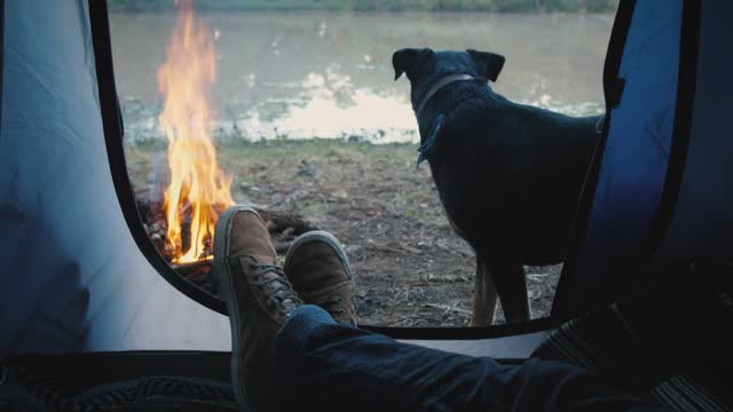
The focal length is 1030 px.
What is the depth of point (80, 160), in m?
1.761
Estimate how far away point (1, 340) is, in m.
1.683
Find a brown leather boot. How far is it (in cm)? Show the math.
Pixel: (322, 275)
Edge pixels: (300, 236), (354, 325)
Span in pixels = √((354 − 300)² + (325 − 236)²) = 104 px
Actual span ≈ 18.8 cm
Depth = focal length × actual span ÷ span in pixels = 1030 × 18.8 ÷ 104 = 186.2 cm
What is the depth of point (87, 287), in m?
1.788
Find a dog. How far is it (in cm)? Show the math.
Pixel: (497, 169)
Edge pixels: (454, 53), (529, 318)
Span in pixels = √((529 − 454)² + (318 − 53)²) = 275 px
Actual span ≈ 56.1 cm
Depth = focal length × actual span ÷ span in pixels = 1030 × 56.1 ÷ 275 = 210.1 cm
